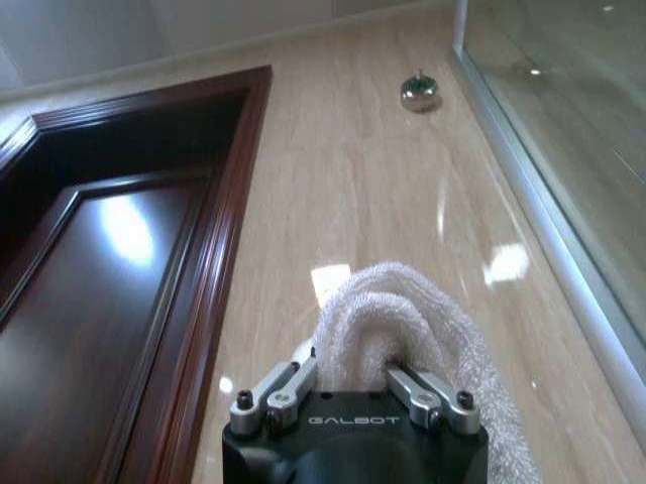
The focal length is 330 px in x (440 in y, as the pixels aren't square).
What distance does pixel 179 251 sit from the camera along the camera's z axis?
2.651 feet

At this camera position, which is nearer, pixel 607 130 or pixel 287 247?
pixel 607 130

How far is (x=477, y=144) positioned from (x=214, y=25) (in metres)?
1.00

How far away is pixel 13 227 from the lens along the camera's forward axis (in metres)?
0.95

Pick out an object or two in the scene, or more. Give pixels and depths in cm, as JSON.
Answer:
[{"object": "wall tiles", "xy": [374, 192], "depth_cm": 65.4}]

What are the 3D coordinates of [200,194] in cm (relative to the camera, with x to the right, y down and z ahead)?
(-36.4, -11.4, 95.0)

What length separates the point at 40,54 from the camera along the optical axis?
1.26 meters

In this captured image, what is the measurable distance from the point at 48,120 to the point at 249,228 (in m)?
0.95

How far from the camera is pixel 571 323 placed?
1.431 ft

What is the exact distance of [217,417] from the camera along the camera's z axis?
17.73 inches

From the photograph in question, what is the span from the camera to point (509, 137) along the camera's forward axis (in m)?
0.62

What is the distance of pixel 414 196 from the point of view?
0.63 m

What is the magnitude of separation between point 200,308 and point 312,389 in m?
0.42

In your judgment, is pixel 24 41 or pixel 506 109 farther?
pixel 24 41

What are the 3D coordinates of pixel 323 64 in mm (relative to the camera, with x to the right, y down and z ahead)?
(-7, -438, 1047)

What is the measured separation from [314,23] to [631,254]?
110.4 cm

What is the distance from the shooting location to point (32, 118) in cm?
112.9

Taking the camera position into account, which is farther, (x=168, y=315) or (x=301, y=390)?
(x=168, y=315)
